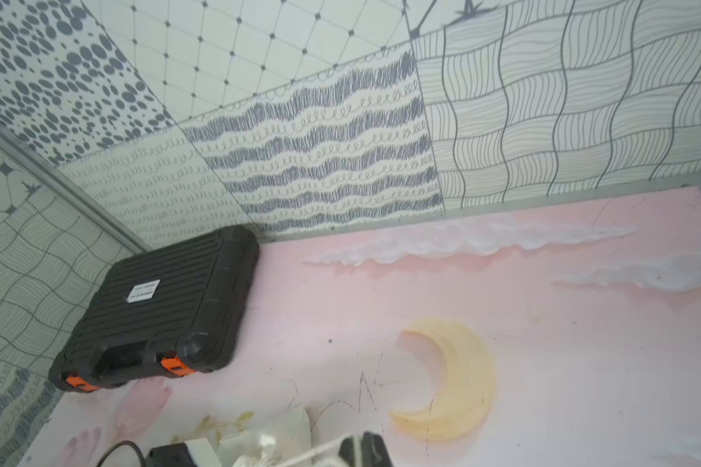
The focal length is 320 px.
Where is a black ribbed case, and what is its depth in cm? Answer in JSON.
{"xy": [162, 309], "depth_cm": 58.1}
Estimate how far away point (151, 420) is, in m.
0.543
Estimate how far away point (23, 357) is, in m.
0.659
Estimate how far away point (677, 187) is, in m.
0.465
